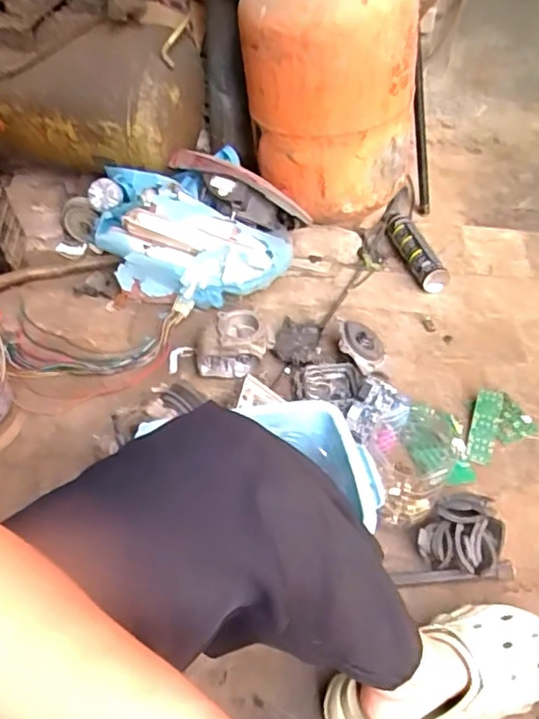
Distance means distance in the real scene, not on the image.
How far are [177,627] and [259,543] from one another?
0.250ft

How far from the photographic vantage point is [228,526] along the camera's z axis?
0.38 metres

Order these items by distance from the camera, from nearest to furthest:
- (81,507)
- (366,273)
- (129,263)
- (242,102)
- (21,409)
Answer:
(81,507) < (21,409) < (129,263) < (366,273) < (242,102)

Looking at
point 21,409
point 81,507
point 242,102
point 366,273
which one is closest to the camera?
point 81,507

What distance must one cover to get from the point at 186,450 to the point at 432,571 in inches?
20.67

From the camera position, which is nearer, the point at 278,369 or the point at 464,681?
the point at 464,681

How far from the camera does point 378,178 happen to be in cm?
118.2

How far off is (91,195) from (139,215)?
0.15 meters

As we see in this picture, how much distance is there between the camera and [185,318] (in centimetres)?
111.7

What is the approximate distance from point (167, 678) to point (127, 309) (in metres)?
0.90

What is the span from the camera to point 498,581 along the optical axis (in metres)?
0.79

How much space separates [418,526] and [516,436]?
0.24 meters

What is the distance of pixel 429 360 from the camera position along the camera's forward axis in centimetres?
106.4

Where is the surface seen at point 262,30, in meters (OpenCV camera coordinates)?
(-0.014, -0.583, 1.061)

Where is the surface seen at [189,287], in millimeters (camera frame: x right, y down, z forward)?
(-148, -132, 1100)

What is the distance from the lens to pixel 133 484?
389 millimetres

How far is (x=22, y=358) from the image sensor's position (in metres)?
1.05

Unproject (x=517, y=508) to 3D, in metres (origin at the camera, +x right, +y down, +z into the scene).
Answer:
(0.338, 0.205, 0.873)

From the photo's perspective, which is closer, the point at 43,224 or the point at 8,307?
the point at 8,307

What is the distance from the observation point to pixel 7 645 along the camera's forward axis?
30.0 cm

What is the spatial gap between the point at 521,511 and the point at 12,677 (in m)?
0.74

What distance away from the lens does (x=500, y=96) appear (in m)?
1.45

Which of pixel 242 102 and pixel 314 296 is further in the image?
pixel 242 102
